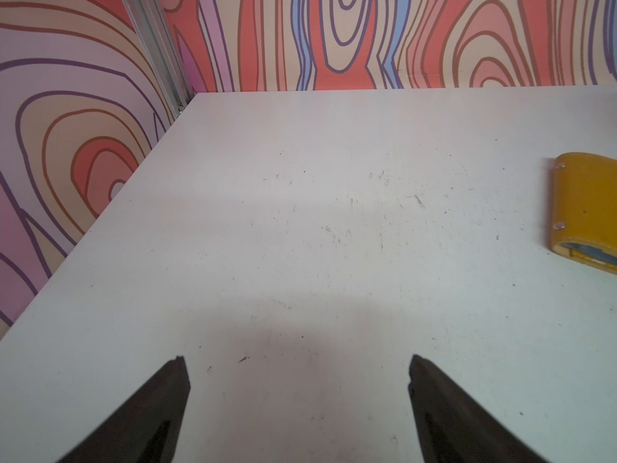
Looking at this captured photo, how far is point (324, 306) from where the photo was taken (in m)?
0.183

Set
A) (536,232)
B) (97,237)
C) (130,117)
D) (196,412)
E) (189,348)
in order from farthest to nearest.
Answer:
1. (130,117)
2. (97,237)
3. (536,232)
4. (189,348)
5. (196,412)

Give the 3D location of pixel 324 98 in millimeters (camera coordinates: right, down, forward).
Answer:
(21, -178, 369)

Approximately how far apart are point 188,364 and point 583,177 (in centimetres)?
32.9

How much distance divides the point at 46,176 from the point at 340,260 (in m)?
0.293

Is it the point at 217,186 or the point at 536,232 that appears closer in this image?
the point at 536,232

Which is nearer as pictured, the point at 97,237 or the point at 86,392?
the point at 86,392

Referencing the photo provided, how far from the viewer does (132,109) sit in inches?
13.14

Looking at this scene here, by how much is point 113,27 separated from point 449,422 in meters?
0.458

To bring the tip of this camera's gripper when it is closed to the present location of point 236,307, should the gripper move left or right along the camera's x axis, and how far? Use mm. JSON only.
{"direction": "left", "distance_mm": 48}

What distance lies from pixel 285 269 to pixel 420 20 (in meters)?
0.357

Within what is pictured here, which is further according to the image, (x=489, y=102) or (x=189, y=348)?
(x=489, y=102)

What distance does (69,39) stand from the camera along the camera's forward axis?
253 millimetres

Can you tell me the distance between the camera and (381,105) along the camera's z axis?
346mm

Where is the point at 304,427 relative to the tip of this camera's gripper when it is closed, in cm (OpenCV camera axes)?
(0.2, 5.1, 4.6)

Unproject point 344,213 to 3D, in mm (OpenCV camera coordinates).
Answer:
(32, -16, 235)

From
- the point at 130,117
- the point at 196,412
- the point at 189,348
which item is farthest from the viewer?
the point at 130,117

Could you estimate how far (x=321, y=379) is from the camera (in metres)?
0.156

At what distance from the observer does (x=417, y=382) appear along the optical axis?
0.301ft

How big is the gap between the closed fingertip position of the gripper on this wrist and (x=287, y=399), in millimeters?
69

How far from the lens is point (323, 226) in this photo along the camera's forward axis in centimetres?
22.7

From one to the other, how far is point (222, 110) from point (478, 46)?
358 millimetres

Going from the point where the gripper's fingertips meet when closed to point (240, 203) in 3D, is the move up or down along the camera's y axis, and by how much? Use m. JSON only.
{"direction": "up", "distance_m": 0.074}

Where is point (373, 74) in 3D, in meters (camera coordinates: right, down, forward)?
(0.096, -0.221, 0.392)

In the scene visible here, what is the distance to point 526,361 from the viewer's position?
0.158 m

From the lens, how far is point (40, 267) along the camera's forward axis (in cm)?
23.7

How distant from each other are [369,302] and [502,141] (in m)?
0.235
